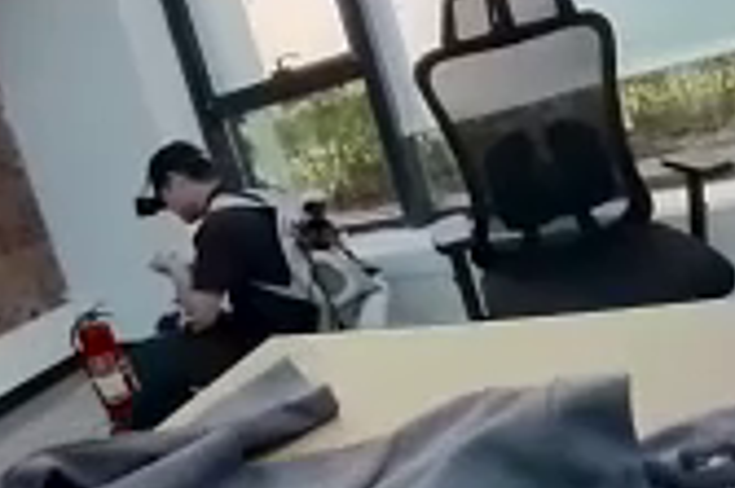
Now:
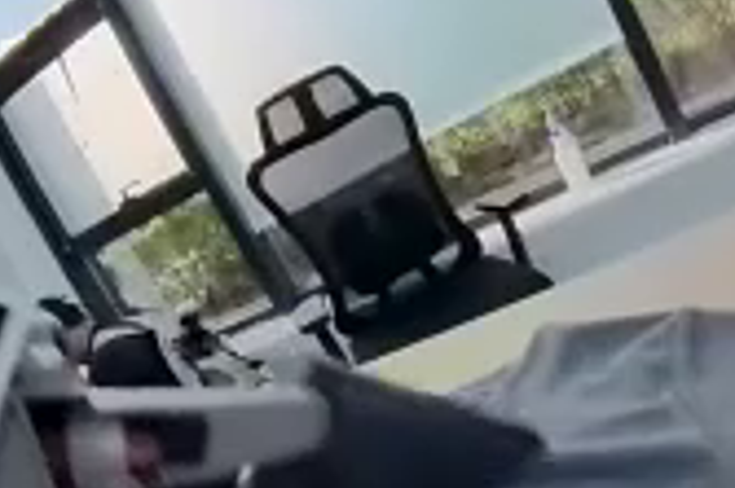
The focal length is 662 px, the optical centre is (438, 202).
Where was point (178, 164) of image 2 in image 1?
[341, 45]
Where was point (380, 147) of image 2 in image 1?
[567, 71]
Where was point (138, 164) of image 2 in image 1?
[300, 36]
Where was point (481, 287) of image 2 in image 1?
[648, 257]
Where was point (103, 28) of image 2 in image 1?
out of view
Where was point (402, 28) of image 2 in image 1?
out of view
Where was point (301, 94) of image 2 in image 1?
out of view
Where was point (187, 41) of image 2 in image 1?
out of view
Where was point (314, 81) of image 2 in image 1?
out of view
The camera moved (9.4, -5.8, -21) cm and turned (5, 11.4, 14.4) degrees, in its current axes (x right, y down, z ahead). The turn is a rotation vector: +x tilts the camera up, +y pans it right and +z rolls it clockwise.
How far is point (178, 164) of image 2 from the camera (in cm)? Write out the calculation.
Match in image 1: (341, 45)
Lens distortion: too large to triangulate
Depth ≈ 255.9 cm
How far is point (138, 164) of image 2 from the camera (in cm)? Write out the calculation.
Match in image 1: (300, 36)
Lens distortion: too large to triangulate
Depth ≈ 258.9 cm
